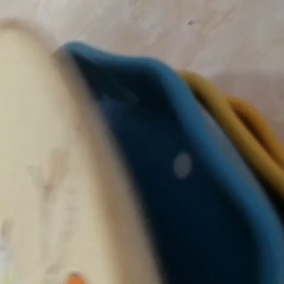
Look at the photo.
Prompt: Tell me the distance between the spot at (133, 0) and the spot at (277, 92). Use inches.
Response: Straight line: 3.5 inches.

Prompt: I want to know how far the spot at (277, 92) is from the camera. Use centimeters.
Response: 18.7 centimeters or so.

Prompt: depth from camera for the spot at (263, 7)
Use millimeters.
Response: The spot at (263, 7) sits about 196 millimeters away.

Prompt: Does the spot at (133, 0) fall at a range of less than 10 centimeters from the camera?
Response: no

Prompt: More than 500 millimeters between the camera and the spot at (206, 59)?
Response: no

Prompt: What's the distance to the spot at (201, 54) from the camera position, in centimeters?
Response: 21.2 centimeters or so.

